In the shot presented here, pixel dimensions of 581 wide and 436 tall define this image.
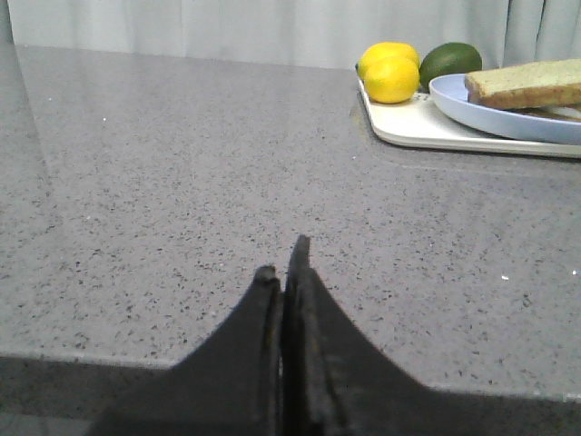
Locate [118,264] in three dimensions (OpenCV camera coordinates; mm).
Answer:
(-94, 36, 243)

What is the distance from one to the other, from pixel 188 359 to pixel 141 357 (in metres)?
0.130

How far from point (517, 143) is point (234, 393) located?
0.422 metres

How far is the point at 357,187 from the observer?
1.130ft

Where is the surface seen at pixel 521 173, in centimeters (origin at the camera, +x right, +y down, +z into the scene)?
(20.0, -2.1, 39.0)

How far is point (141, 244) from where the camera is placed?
26.1cm

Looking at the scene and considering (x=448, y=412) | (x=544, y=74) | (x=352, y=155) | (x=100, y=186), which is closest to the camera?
(x=448, y=412)

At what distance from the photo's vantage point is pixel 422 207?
0.322m

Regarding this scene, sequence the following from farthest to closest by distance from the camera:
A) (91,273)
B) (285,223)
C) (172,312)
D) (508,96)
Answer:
(508,96) > (285,223) > (91,273) > (172,312)

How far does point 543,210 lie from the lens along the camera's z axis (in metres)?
0.331

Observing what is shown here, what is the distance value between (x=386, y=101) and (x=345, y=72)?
0.673ft

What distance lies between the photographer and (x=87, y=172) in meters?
0.344

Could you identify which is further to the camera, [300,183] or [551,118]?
[551,118]

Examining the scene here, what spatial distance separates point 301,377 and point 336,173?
296 millimetres

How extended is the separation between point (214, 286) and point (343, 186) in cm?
15.0

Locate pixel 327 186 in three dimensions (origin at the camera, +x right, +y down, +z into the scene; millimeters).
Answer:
(28, -9, 343)

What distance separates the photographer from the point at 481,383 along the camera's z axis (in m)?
0.186

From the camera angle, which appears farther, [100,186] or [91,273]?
[100,186]

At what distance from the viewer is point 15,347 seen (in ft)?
0.621

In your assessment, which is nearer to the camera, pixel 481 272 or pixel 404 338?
pixel 404 338

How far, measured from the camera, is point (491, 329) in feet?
0.704

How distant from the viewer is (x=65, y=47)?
762mm

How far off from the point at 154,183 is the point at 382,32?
535 millimetres
